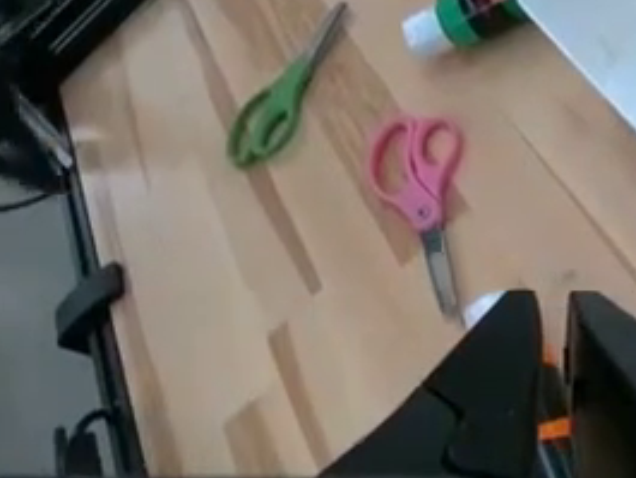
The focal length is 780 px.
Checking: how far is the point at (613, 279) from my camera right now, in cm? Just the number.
32.1

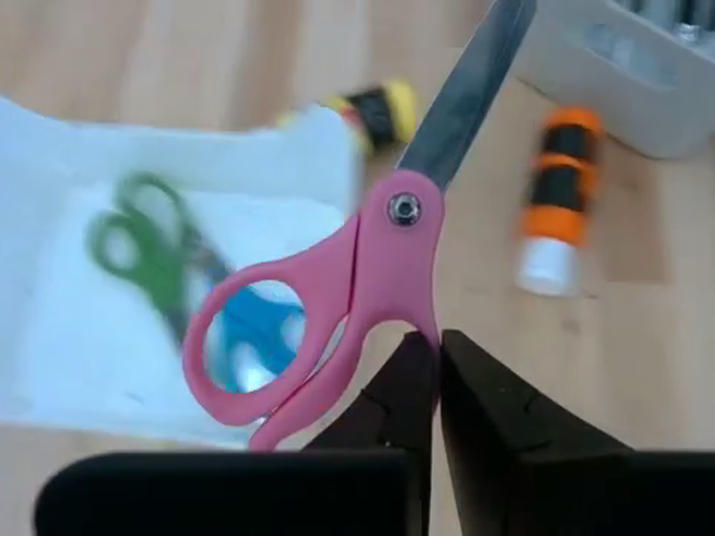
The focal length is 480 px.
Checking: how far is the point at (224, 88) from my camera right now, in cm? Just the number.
31.3

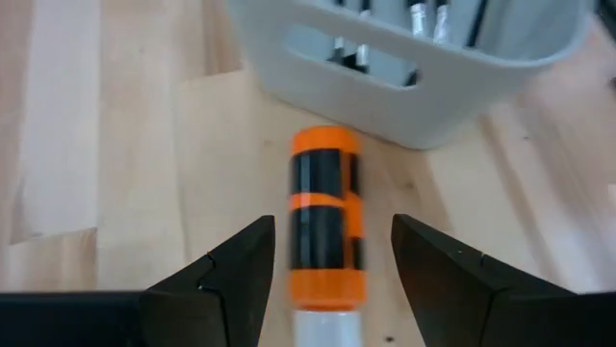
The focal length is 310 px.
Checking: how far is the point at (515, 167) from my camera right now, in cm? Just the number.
16.9

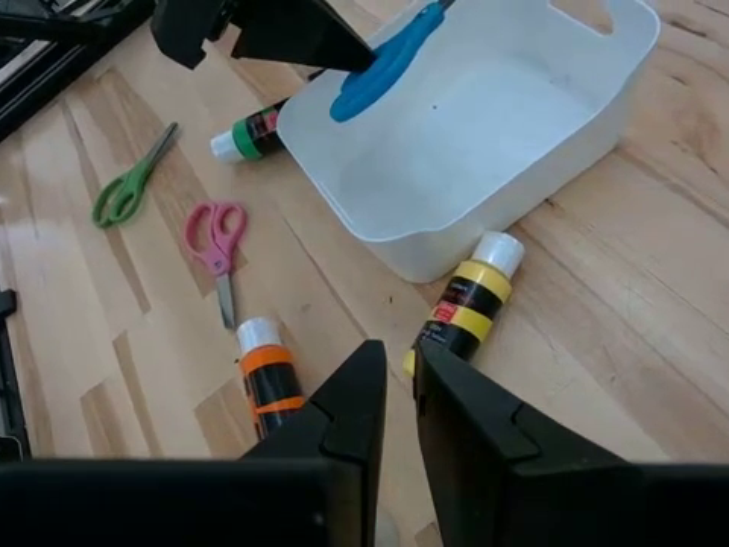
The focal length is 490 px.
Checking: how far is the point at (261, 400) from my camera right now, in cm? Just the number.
29.8

